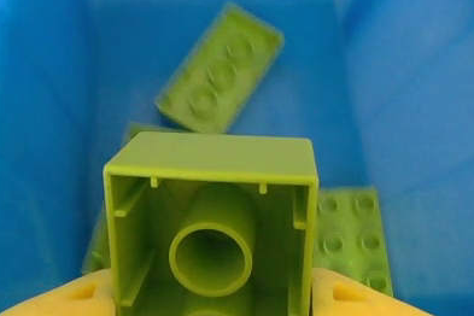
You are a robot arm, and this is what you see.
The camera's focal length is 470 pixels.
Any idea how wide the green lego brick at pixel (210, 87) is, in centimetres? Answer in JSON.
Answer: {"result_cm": 3.3}
